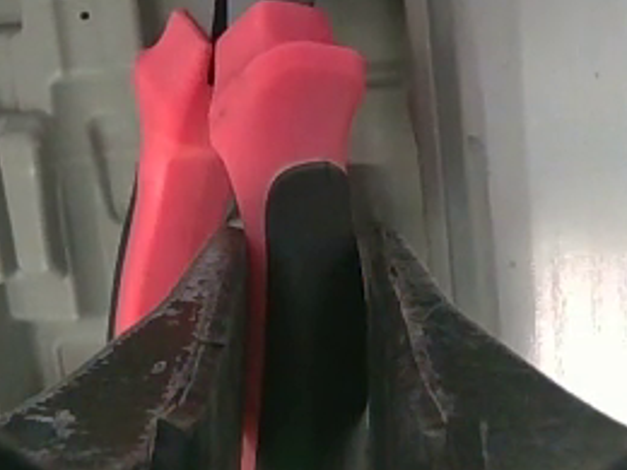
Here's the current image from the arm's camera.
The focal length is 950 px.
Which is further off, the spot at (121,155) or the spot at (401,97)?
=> The spot at (121,155)
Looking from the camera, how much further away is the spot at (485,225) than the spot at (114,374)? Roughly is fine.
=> Approximately 3 inches
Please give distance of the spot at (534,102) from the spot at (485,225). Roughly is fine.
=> Approximately 1 inch
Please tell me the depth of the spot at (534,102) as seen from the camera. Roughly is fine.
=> Approximately 7 inches
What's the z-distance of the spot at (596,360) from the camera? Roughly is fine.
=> Approximately 7 inches
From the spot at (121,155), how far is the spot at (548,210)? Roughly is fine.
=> Approximately 4 inches
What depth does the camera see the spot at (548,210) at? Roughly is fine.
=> Approximately 7 inches
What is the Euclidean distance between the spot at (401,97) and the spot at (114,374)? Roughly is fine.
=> Approximately 4 inches
